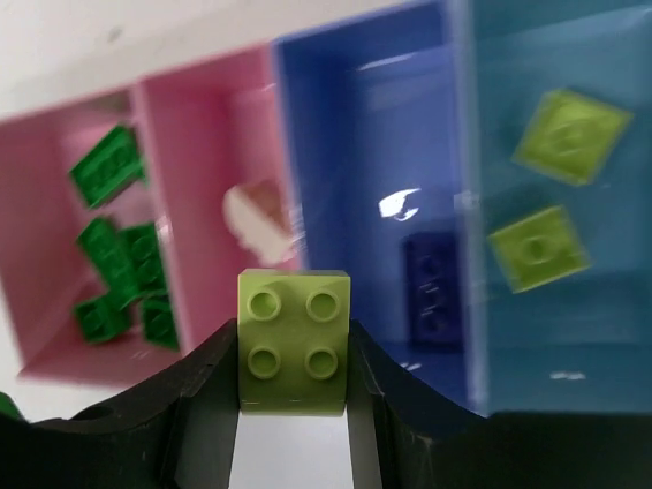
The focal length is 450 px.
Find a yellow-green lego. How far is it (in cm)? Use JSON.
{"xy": [293, 337], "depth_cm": 12.7}
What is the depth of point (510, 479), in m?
0.03
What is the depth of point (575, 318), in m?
0.23
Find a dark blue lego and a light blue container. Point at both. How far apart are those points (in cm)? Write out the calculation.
Dark blue lego: pixel (433, 288), depth ~ 24.4 cm
Light blue container: pixel (623, 232), depth ~ 21.2 cm
Difference across the image ~ 8.7 cm
Depth difference = 24.4 - 21.2 = 3.2 cm
Straight-line distance = sqrt(difference across the image**2 + depth difference**2) = sqrt(8.7**2 + 3.2**2) = 9.3 cm
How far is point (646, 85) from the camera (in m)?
0.20
